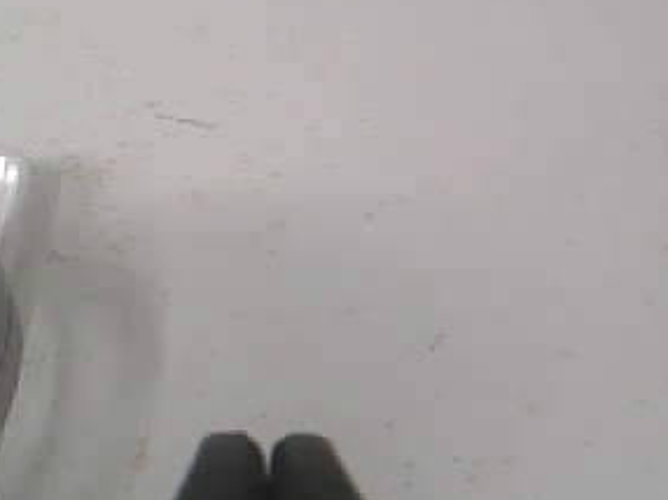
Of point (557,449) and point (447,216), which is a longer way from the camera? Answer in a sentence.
Point (447,216) sits farther back.

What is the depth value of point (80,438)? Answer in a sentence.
That's 343 millimetres.

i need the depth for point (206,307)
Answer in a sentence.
The depth is 378 millimetres.

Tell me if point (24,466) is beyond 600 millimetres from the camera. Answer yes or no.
No

